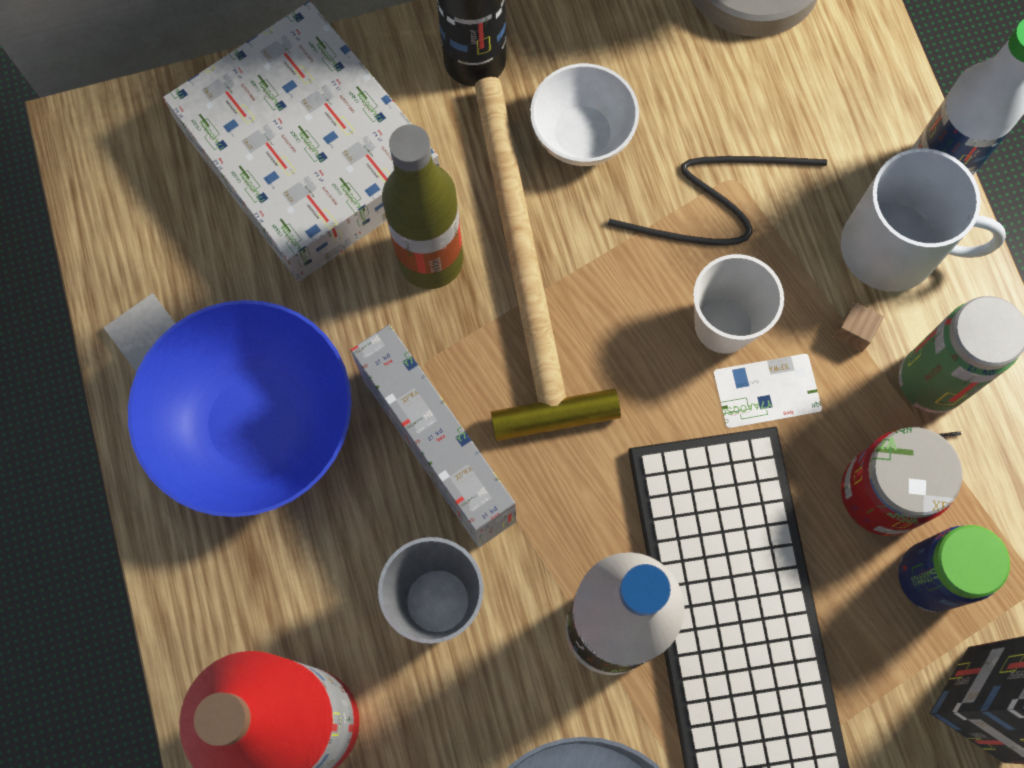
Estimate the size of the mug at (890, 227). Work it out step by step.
Physical span ~ 12.7 cm
Edges: (841, 249), (977, 189)
Span in pixels = sqrt((977 - 841)**2 + (249 - 189)**2) = 149 px
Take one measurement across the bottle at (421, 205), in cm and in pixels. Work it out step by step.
Physical span ~ 5.7 cm
Edges: (386, 215), (456, 197)
Span in pixels = sqrt((456 - 386)**2 + (215 - 197)**2) = 72 px
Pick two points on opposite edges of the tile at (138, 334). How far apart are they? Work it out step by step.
Physical span ~ 5.2 cm
Edges: (120, 349), (167, 313)
Span in pixels = sqrt((167 - 120)**2 + (349 - 313)**2) = 59 px
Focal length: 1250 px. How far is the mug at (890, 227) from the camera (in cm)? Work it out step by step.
Distance from the camera = focal length * physical span / span in pixels = 1250 * 12.7 / 149 = 106.5 cm
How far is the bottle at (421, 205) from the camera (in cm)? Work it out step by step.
Distance from the camera = focal length * physical span / span in pixels = 1250 * 5.7 / 72 = 99.0 cm
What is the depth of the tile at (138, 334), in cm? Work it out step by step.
Distance from the camera = focal length * physical span / span in pixels = 1250 * 5.2 / 59 = 110.2 cm
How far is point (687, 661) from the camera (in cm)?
102.5
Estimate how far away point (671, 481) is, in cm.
106.5
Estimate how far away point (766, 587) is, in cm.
104.1
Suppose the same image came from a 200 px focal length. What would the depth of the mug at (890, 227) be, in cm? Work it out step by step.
Distance from the camera = focal length * physical span / span in pixels = 200 * 12.7 / 149 = 17.0 cm
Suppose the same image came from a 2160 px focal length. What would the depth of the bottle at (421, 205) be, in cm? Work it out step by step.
Distance from the camera = focal length * physical span / span in pixels = 2160 * 5.7 / 72 = 171.0 cm
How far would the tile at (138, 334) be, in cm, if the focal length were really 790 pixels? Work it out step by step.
Distance from the camera = focal length * physical span / span in pixels = 790 * 5.2 / 59 = 69.6 cm
